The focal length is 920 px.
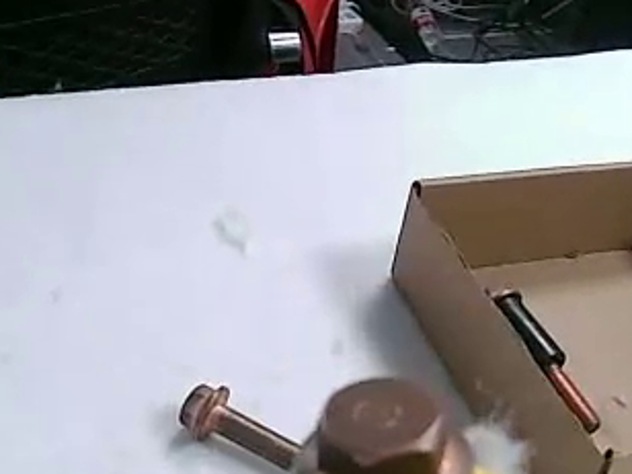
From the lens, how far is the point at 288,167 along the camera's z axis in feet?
1.47

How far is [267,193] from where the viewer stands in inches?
16.92

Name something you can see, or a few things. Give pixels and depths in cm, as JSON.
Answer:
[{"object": "bolt", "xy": [374, 448], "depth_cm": 10.9}]

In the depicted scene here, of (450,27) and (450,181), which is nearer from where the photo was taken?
(450,181)

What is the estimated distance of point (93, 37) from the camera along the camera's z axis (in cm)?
69.0

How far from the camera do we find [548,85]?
0.57 m

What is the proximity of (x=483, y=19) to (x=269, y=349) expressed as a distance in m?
2.02

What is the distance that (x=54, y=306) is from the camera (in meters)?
0.35

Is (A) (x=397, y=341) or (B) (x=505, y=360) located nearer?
(B) (x=505, y=360)

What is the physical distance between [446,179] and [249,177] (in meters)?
0.11

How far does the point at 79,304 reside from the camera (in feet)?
1.17

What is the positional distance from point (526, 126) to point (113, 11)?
316mm

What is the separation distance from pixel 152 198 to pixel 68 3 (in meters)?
0.29

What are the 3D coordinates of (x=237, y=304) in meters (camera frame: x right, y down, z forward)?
(-0.031, 0.027, 0.366)

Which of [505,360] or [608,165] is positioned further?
[608,165]

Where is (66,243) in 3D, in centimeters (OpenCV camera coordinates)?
(-9.8, 0.3, 38.4)

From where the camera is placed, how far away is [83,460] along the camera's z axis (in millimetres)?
299

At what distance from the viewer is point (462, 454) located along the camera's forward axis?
0.12 meters
